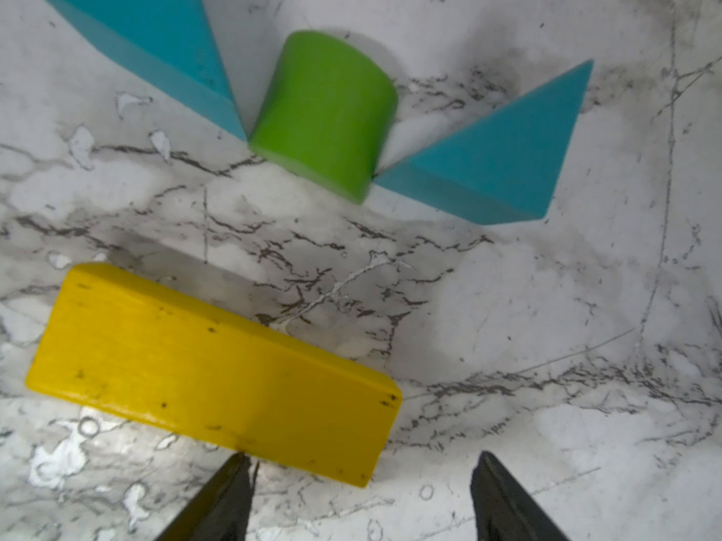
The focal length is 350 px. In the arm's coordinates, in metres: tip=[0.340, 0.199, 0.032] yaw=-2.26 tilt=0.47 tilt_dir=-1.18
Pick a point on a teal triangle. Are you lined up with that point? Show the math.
Teal triangle: at (485, 176)
Spot straight below the gripper: (366, 472)
Offset right in the image ≈ 0.024 m
Offset up in the image ≈ 0.076 m
Image right, in the arm's axes = (cos(yaw), sin(yaw)) = (cos(-2.26), sin(-2.26)) = (-0.636, -0.772)
Image up, in the arm's axes = (-sin(yaw), cos(yaw)) = (0.772, -0.636)
Move = offset right × image right + offset up × image up = 0.024 × (-0.636, -0.772) + 0.076 × (0.772, -0.636) = (0.043, -0.067) m
New position = tip + move = (0.340, 0.199) + (0.043, -0.067) = (0.383, 0.132) m
Length of the move = √(0.043² + (-0.067)²) = 0.080 m
Lined up (within 0.02 m)? 0.080 ≥ 0.02, so no
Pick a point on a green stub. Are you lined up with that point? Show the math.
Green stub: at (331, 101)
Spot straight below the gripper: (366, 472)
Offset right in the image ≈ -0.012 m
Offset up in the image ≈ 0.093 m
Image right, in the arm's axes = (cos(yaw), sin(yaw)) = (cos(-2.26), sin(-2.26)) = (-0.636, -0.772)
Image up, in the arm's axes = (-sin(yaw), cos(yaw)) = (0.772, -0.636)
Move = offset right × image right + offset up × image up = -0.012 × (-0.636, -0.772) + 0.093 × (0.772, -0.636) = (0.079, -0.050) m
New position = tip + move = (0.340, 0.199) + (0.079, -0.050) = (0.419, 0.149) m
Length of the move = √(0.079² + (-0.050)²) = 0.093 m
Lined up (within 0.02 m)? 0.093 ≥ 0.02, so no
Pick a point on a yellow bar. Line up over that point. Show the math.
Yellow bar: at (142, 353)
Spot straight below the gripper: (366, 472)
Offset right in the image ≈ -0.055 m
Offset up in the image ≈ 0.036 m
Image right, in the arm's axes = (cos(yaw), sin(yaw)) = (cos(-2.26), sin(-2.26)) = (-0.636, -0.772)
Image up, in the arm's axes = (-sin(yaw), cos(yaw)) = (0.772, -0.636)
Move = offset right × image right + offset up × image up = -0.055 × (-0.636, -0.772) + 0.036 × (0.772, -0.636) = (0.063, 0.020) m
New position = tip + move = (0.340, 0.199) + (0.063, 0.020) = (0.403, 0.219) m
Length of the move = √(0.063² + 0.020²) = 0.066 m
Already lined up (within 0.02 m)? 0.066 ≥ 0.02, so no
